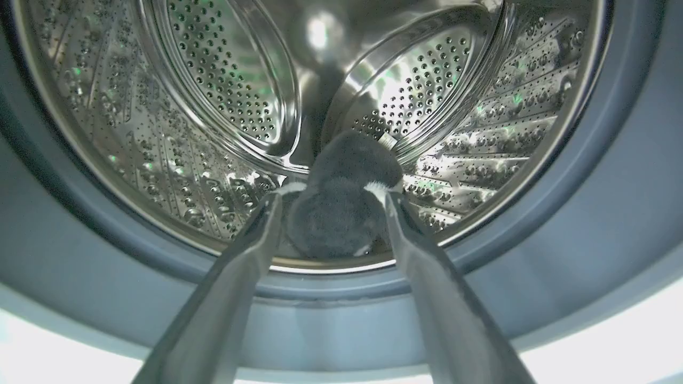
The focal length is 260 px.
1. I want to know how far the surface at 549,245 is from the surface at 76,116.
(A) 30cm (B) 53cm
(A)
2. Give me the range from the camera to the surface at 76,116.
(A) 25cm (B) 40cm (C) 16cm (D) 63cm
(C)
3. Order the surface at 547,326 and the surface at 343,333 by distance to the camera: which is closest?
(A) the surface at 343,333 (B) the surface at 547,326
(B)
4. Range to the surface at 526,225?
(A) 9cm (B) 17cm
(B)
